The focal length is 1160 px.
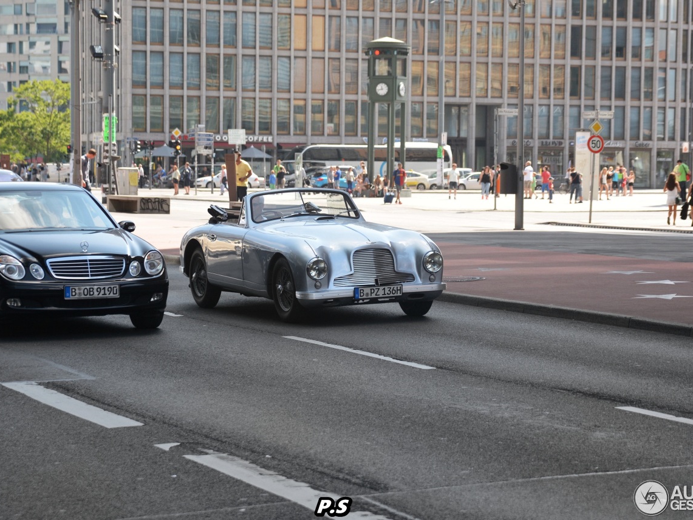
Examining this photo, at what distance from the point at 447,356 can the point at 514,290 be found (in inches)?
200

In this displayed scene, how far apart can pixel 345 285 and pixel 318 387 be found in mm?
3587

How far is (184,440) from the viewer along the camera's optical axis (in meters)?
6.32

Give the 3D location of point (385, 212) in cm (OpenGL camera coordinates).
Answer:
(144, 177, -4327)

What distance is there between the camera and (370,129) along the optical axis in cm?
6070

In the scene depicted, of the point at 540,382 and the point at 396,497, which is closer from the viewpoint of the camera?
the point at 396,497

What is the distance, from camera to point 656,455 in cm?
599

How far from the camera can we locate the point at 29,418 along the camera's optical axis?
22.7 feet

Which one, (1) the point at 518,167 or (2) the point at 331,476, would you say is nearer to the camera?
(2) the point at 331,476

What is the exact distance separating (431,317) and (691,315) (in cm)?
271

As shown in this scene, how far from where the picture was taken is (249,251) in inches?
486

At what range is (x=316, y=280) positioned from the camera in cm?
1147

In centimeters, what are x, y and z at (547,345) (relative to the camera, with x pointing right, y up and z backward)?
(181, -77, -1050)

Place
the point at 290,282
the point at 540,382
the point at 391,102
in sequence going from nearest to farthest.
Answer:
the point at 540,382 → the point at 290,282 → the point at 391,102

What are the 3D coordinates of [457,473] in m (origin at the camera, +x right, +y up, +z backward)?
(0.53, -1.02, -5.58)

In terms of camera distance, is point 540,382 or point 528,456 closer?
point 528,456

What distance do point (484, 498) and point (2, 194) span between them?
319 inches

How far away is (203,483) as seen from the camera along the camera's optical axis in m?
5.38

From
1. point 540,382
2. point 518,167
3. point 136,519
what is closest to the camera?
point 136,519

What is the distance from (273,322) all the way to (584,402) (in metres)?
4.99

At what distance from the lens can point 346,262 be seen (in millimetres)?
11641

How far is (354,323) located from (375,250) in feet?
2.70

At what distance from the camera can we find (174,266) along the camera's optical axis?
62.8 feet
